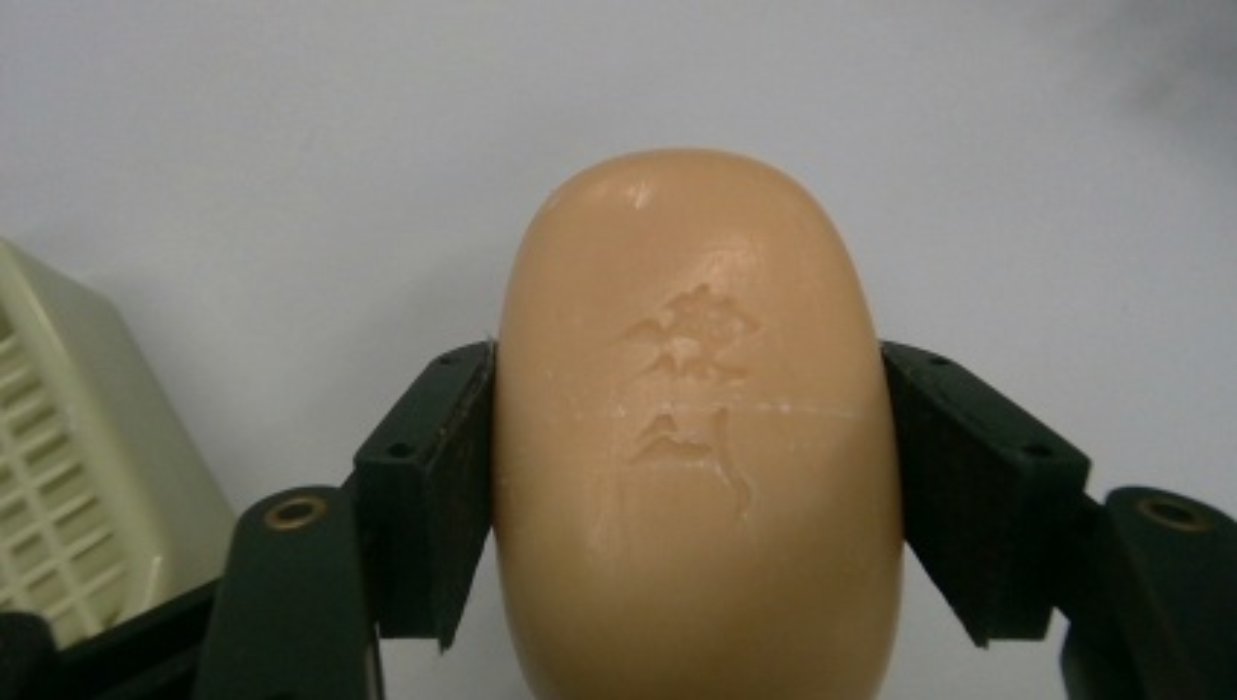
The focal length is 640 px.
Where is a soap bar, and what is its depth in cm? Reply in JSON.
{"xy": [698, 508], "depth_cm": 7.4}
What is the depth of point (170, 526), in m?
0.13
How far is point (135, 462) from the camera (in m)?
0.13
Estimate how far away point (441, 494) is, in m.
0.07
